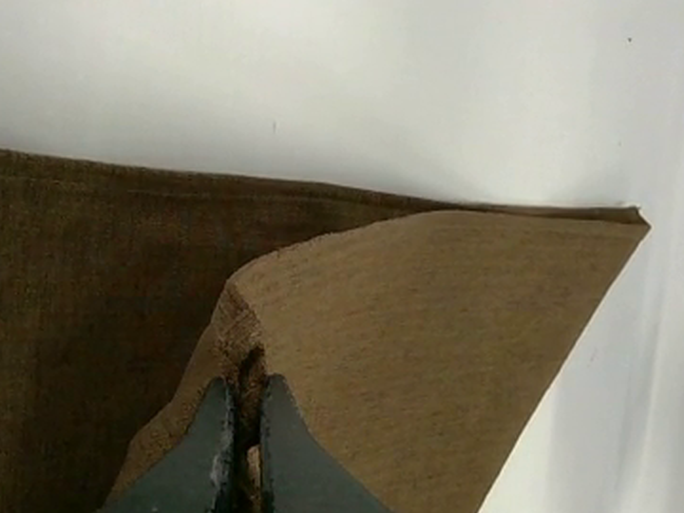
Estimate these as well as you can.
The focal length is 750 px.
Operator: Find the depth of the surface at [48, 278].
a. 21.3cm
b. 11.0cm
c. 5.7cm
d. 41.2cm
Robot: a
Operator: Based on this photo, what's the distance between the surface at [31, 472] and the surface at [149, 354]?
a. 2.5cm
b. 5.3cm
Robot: b
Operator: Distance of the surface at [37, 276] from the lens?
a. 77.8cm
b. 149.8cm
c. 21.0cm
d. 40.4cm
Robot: c
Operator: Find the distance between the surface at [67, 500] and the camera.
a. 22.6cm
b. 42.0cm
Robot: a
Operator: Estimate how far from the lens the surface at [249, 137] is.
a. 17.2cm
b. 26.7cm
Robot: b
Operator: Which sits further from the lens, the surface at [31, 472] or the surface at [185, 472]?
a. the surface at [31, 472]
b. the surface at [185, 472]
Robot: a
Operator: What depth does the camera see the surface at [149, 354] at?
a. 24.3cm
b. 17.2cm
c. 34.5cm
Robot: a
